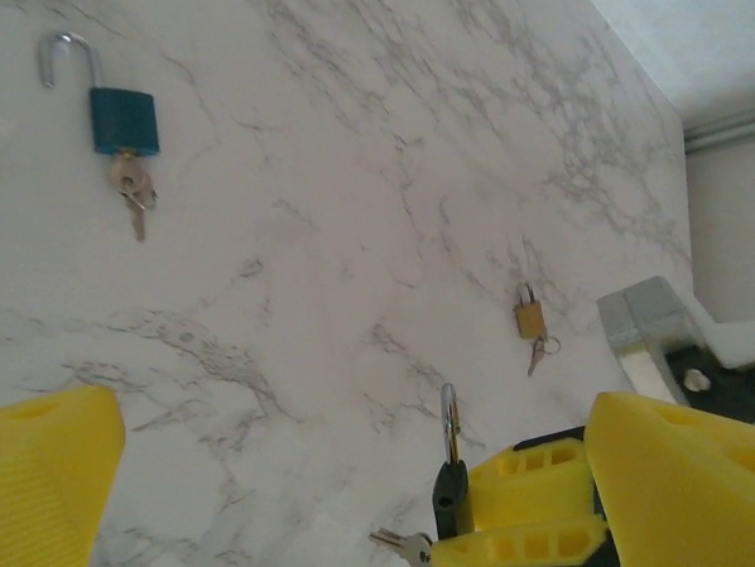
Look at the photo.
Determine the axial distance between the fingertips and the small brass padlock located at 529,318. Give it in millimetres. approximately 235 mm
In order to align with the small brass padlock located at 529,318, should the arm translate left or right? right
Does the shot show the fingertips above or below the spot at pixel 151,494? above
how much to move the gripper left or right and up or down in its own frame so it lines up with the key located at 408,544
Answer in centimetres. 2.3 cm right / 13.3 cm down
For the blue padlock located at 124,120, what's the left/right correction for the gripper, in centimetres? 9.3 cm left
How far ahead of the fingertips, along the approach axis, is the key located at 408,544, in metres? approximately 0.053 m
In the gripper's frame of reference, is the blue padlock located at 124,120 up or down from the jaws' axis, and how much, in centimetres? 2.5 cm up
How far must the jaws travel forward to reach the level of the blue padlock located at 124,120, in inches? approximately 5.1 in
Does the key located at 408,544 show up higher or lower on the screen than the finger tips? lower
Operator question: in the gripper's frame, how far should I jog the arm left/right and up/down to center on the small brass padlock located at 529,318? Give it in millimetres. 130 mm right / 147 mm down
